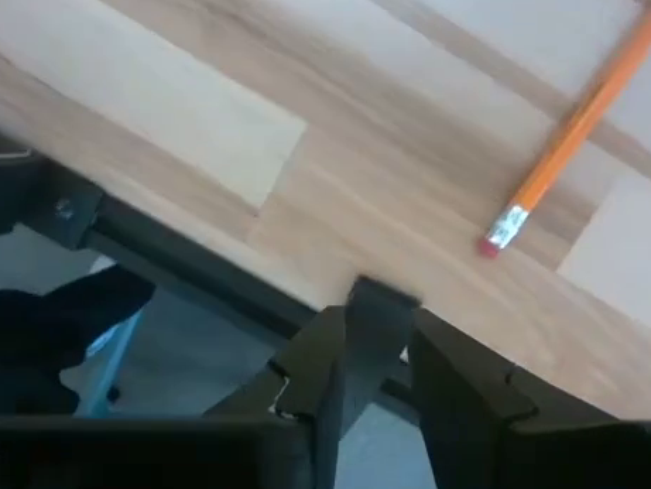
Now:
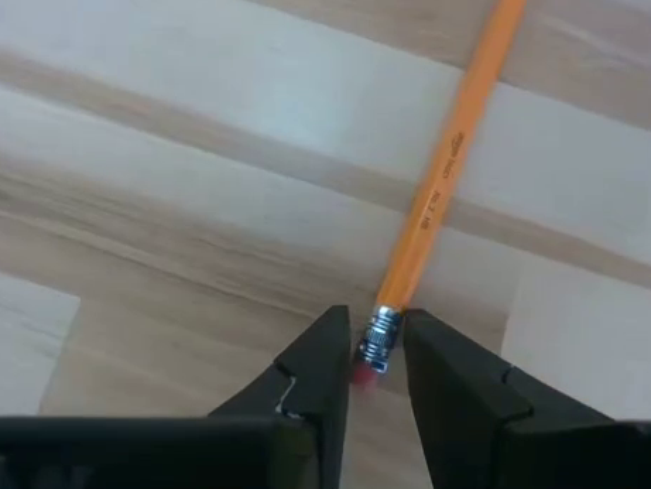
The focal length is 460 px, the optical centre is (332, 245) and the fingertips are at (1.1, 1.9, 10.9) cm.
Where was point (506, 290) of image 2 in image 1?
[602, 189]
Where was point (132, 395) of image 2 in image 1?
[331, 197]
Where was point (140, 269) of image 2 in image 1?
[351, 112]
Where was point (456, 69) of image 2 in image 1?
[640, 8]
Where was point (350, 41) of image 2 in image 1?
out of view
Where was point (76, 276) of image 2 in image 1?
[306, 106]
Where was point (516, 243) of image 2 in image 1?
[623, 158]
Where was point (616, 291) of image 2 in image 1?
out of view
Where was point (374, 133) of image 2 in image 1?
[555, 52]
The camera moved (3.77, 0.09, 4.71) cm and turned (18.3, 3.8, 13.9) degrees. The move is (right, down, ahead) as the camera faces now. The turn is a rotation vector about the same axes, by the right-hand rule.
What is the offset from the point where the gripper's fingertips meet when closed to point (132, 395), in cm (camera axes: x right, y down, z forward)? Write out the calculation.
Match in image 1: (331, 197)
Lens distortion: small
With the camera's turn undone = (331, 197) rotated by (-18.3, -3.8, -13.9) degrees = (307, 350)
Disparity in x = 307 - 132 = 175 px
Pixels from centre = 307 - 332 = -25 px
Depth = (focal length * move right - pixels from centre * move ahead) / disparity = (460 * 3.77 - (-25) * 4.71) / 175 = (1734.2 - (-117.75)) / 175 = 1851.95 / 175 = 10.6 cm
Right of the camera = (x - centre x) * depth / focal length = (132 - 332) * 10.6 / 460 = -4.6 cm
Down from the camera = (y - centre y) * depth / focal length = (395 - 245) * 10.6 / 460 = 3.5 cm
From the fingertips = (right, down, depth) - fingertips = (-4.6, 3.5, 10.6) - (1.1, 1.9, 10.9) = (-5.7, 1.6, -0.3) cm
Between the fingers? no
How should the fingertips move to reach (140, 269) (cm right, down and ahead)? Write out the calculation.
Match in image 1: (351, 112)
Lens distortion: small
With the camera's turn undone = (351, 112) rotated by (-18.3, -3.8, -13.9) degrees = (307, 264)
Disparity in x = 307 - 140 = 167 px
Pixels from centre = 307 - 332 = -25 px
Depth = (focal length * move right - pixels from centre * move ahead) / disparity = (460 * 3.77 - (-25) * 4.71) / 167 = (1734.2 - (-117.75)) / 167 = 1851.95 / 167 = 11.1 cm
Right of the camera = (x - centre x) * depth / focal length = (140 - 332) * 11.1 / 460 = -4.6 cm
Down from the camera = (y - centre y) * depth / focal length = (269 - 245) * 11.1 / 460 = 0.6 cm
From the fingertips = (right, down, depth) - fingertips = (-4.6, 0.6, 11.1) - (1.1, 1.9, 10.9) = (-5.7, -1.3, 0.2) cm
Between the fingers? no
